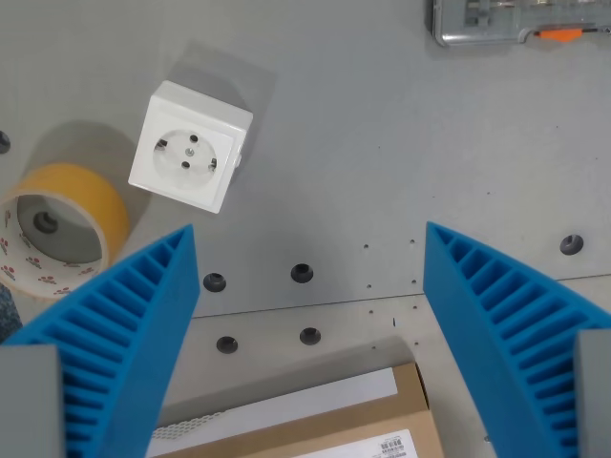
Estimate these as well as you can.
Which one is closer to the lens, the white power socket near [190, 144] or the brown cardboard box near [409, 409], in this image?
white power socket
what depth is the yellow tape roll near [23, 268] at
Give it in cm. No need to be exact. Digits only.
42
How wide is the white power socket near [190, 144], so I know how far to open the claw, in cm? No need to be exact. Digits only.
6
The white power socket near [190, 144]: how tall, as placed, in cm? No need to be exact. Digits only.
5
